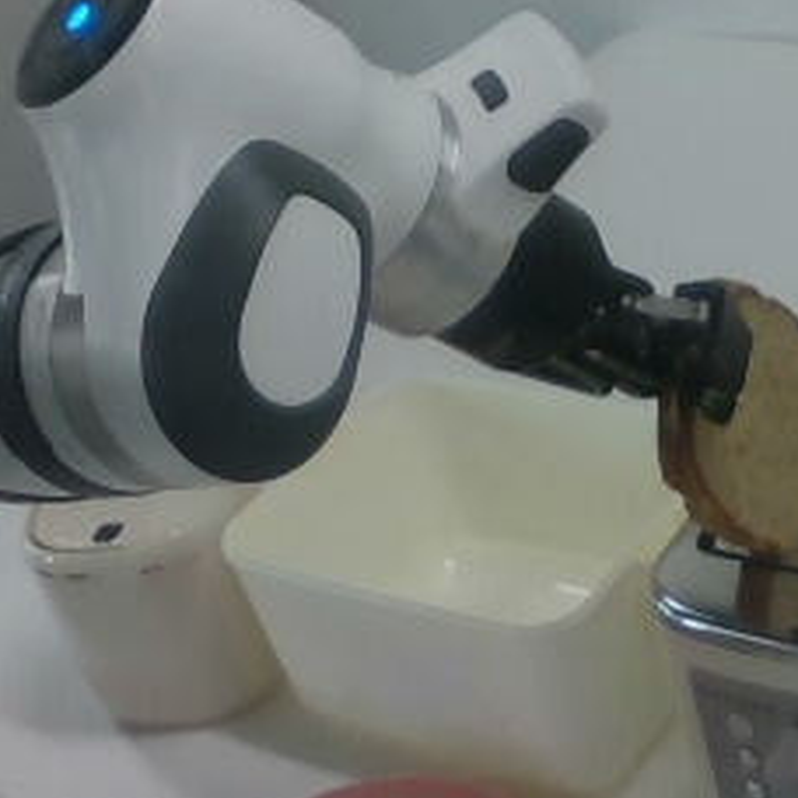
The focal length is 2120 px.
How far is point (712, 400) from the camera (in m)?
0.927
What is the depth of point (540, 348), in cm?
83.4
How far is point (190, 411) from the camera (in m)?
0.682
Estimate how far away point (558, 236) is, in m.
0.821
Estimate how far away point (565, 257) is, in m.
0.821
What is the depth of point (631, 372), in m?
0.887
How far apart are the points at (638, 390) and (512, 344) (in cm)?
10.9
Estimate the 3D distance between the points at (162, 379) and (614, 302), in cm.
22.5
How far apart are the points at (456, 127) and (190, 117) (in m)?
0.121
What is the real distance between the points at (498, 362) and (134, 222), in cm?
19.9
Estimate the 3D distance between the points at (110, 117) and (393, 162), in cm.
11.0
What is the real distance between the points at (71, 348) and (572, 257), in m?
0.212
